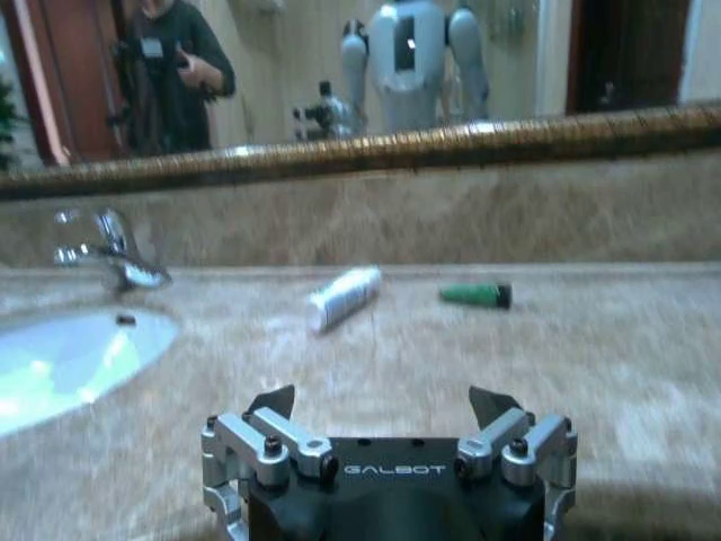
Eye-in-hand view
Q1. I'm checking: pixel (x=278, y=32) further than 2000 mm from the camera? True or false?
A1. true

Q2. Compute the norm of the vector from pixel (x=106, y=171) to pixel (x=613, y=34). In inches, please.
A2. roughly 68.4 in

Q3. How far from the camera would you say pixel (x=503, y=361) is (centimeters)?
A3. roughly 40.3 cm

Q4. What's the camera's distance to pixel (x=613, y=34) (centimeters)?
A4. roughly 141.9 cm

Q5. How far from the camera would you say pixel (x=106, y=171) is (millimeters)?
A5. roughly 750 mm

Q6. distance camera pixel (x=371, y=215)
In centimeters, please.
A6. roughly 65.8 cm

